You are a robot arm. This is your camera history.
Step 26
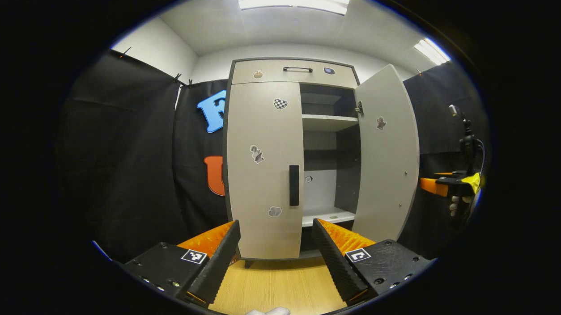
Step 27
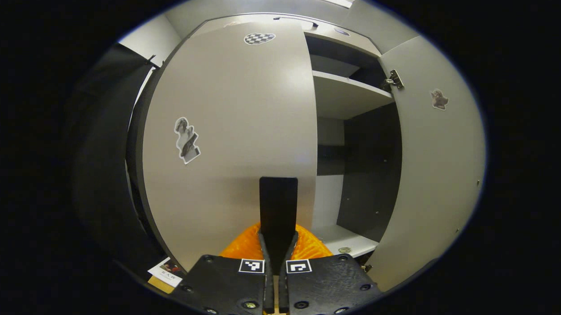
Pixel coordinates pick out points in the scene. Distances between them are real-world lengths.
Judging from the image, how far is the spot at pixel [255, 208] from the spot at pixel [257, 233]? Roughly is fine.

0.03 m

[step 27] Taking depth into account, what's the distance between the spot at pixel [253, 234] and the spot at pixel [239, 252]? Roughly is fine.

0.03 m

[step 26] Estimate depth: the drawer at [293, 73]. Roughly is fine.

0.32 m

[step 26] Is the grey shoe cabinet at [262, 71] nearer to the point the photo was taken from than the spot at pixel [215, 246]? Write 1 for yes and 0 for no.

0

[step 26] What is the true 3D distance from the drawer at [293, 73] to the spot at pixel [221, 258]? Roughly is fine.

0.42 m

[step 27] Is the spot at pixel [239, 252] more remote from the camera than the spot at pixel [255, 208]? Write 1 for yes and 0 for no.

0

